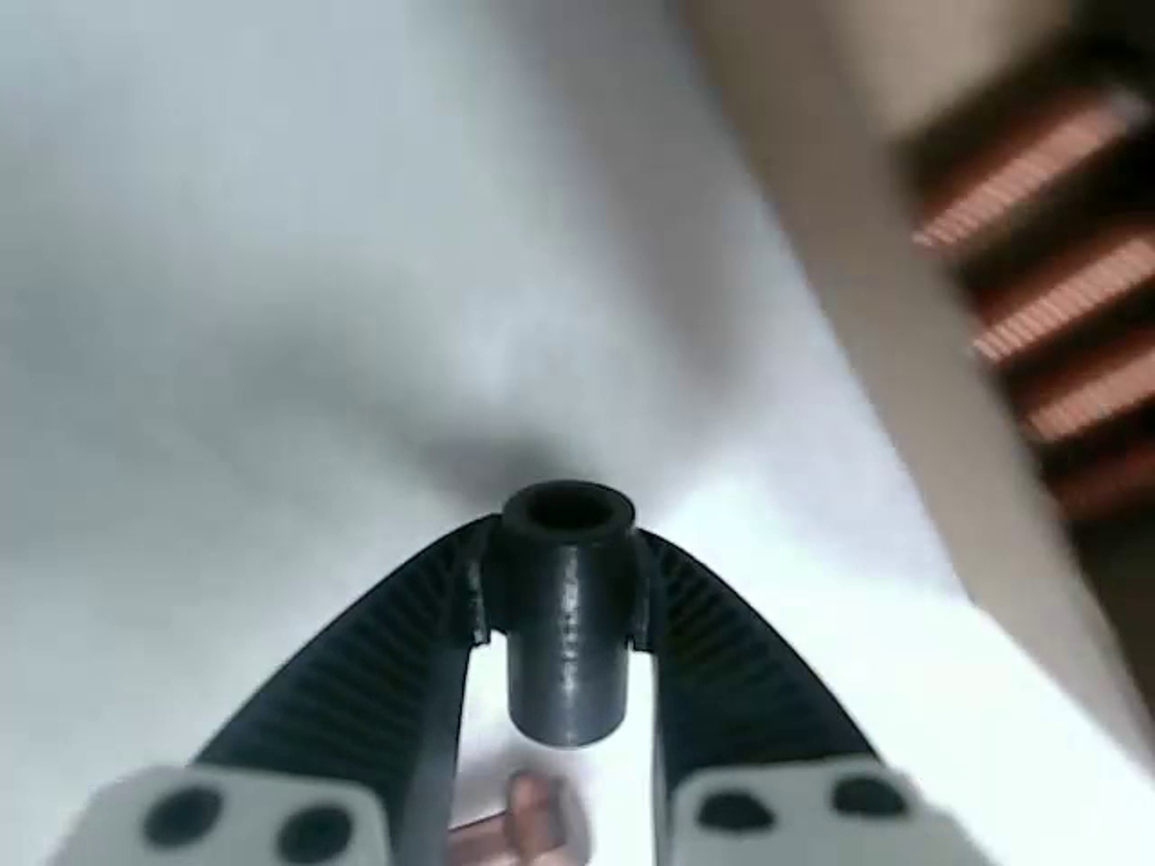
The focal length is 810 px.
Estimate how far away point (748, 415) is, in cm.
13.1
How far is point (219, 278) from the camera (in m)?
0.12
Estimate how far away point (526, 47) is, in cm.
10.9
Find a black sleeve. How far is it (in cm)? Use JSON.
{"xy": [569, 632], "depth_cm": 11.3}
